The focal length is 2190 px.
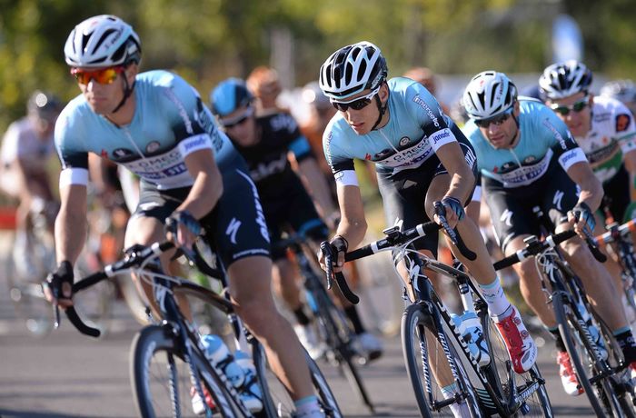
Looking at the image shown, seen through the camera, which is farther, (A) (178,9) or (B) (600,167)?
(A) (178,9)

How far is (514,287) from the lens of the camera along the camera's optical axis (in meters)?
21.0

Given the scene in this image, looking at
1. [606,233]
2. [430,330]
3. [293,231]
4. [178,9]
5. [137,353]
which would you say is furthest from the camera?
[178,9]

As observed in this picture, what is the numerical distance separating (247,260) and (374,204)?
35819 mm

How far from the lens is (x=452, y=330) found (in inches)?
451

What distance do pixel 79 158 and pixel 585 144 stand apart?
578 cm

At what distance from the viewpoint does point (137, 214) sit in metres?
12.2

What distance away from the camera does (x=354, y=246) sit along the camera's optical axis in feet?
39.0

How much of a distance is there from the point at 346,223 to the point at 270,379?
0.94 meters

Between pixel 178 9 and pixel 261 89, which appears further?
pixel 178 9

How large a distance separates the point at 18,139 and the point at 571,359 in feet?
43.4

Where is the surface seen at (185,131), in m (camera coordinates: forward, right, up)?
(11.37, -0.69, 0.40)

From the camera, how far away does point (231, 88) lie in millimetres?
16734

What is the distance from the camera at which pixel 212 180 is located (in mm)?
10883

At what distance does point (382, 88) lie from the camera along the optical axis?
11945 millimetres

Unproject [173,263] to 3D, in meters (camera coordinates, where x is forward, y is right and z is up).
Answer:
(14.06, -0.93, -0.35)

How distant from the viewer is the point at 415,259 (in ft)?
37.7

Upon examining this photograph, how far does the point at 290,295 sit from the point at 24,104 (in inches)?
1312

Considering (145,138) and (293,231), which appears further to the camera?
(293,231)

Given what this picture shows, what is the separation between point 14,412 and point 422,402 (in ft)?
21.4

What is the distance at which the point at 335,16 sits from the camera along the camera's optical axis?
58781 mm

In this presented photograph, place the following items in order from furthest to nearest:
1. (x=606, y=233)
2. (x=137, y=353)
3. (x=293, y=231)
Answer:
(x=293, y=231), (x=606, y=233), (x=137, y=353)

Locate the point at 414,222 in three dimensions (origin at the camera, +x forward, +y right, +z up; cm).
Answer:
(1288, 57, -8)
